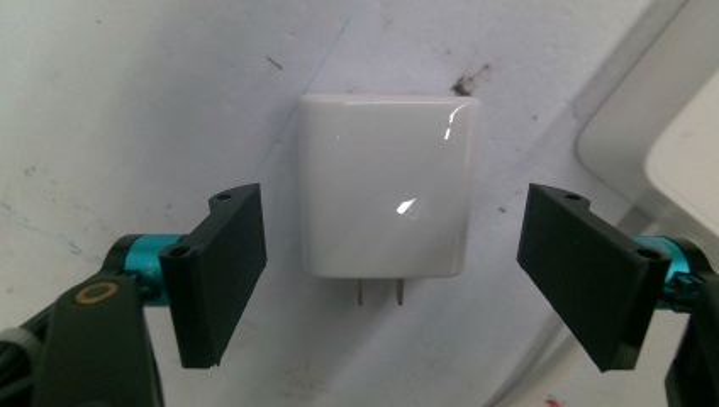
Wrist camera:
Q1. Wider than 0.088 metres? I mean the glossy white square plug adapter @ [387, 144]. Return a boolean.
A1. false

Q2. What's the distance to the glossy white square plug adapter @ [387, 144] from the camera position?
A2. It's about 0.087 metres away.

